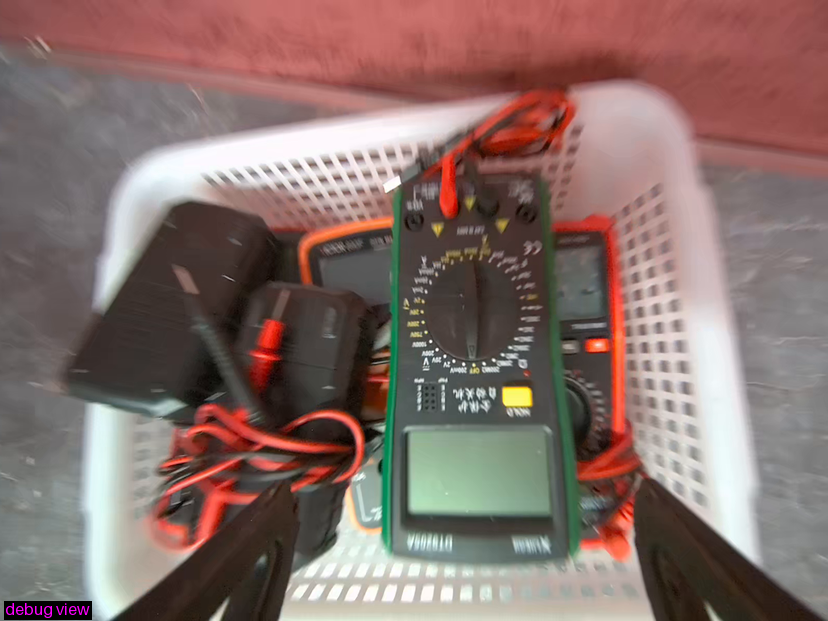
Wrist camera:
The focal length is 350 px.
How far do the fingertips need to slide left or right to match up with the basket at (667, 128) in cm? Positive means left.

-11.0

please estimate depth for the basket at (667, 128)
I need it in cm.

18.7

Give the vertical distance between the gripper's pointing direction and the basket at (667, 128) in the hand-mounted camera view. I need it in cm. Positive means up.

+8.3

